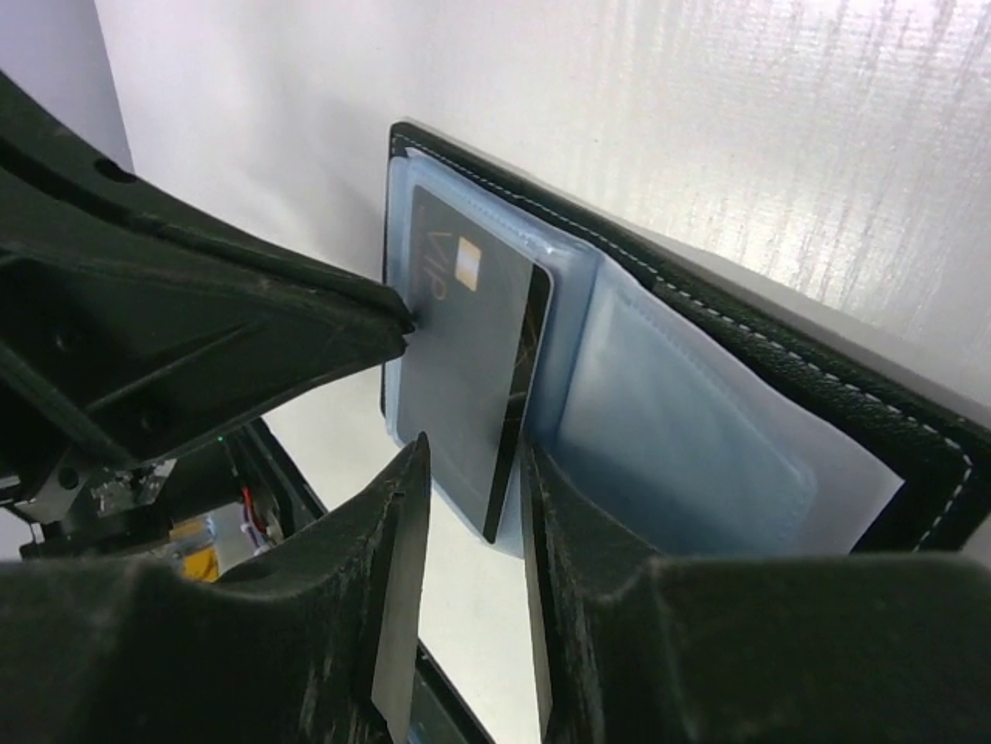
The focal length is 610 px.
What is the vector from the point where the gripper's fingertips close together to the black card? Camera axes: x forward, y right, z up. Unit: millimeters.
-6, 2, 38
